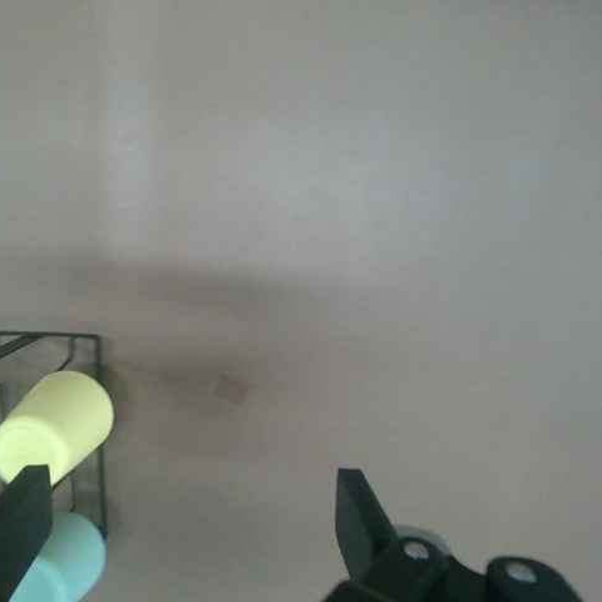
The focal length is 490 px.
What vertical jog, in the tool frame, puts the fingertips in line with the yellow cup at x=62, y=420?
Down 51 millimeters

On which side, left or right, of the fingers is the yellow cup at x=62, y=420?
Left

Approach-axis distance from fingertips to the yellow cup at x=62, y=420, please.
195 millimeters

